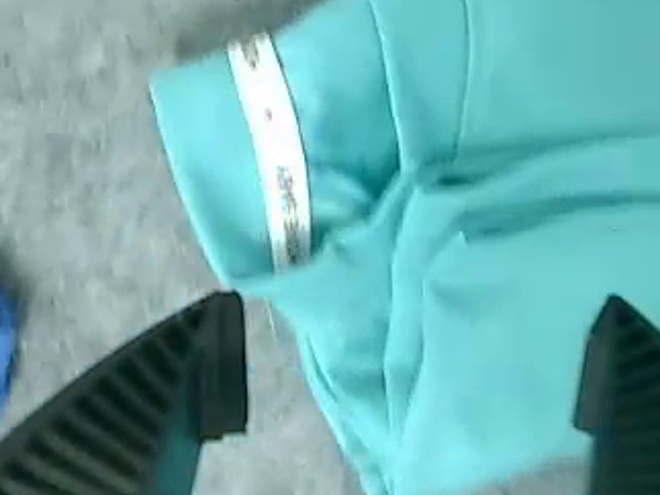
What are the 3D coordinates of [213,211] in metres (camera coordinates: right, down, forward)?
(-0.025, -0.008, 0.196)

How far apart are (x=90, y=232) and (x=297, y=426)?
0.07 metres

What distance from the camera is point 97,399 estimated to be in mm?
107

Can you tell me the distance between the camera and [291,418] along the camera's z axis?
0.772 feet

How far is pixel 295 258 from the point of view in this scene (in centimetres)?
20.5

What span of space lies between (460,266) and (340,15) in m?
0.06

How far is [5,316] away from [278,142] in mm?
81

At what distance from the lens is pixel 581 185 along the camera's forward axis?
0.693ft

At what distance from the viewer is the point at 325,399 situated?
0.728 ft

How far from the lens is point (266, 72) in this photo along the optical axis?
0.19 m

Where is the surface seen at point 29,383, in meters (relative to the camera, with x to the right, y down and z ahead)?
(-0.076, 0.034, 0.236)

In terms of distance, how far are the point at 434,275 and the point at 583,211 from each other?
3.8 centimetres

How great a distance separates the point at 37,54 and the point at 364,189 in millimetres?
83

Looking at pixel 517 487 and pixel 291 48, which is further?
pixel 517 487

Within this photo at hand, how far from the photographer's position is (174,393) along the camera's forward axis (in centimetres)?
11.0

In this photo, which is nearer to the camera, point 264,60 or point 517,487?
point 264,60

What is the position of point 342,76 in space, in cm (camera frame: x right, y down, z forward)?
(0.3, -3.6, 19.1)

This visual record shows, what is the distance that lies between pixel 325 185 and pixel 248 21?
45 mm

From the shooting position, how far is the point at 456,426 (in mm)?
213

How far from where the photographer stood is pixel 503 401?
21.4 centimetres
